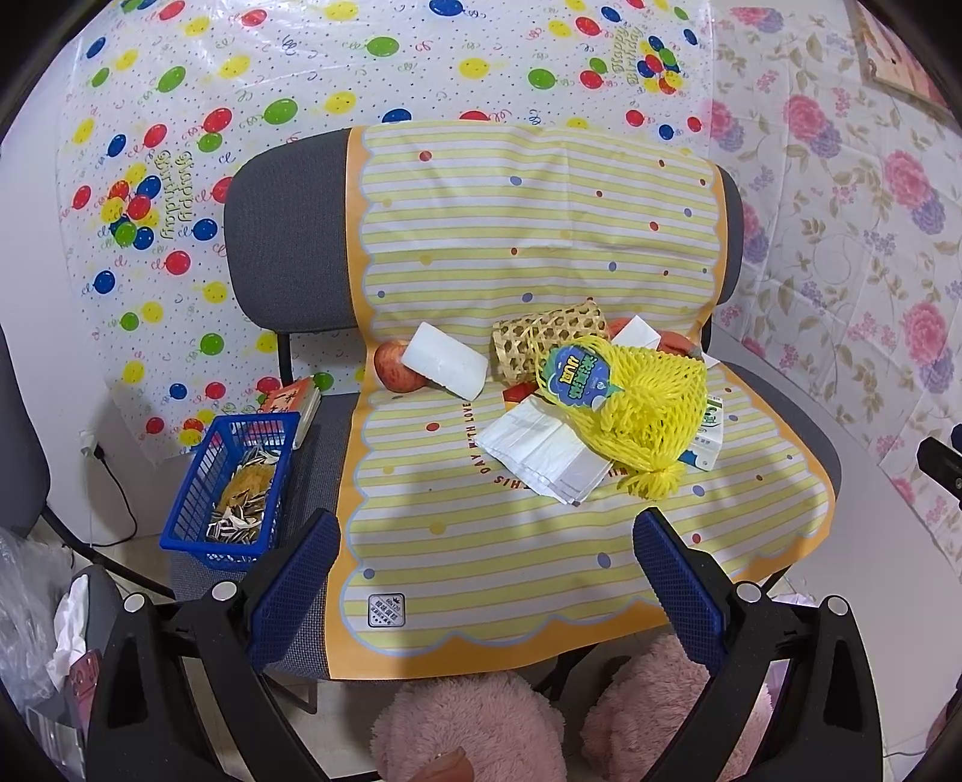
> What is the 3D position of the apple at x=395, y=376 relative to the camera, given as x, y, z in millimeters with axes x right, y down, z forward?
(-113, -43, 462)
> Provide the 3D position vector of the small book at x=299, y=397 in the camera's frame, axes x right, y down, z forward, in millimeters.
(-227, -15, 415)
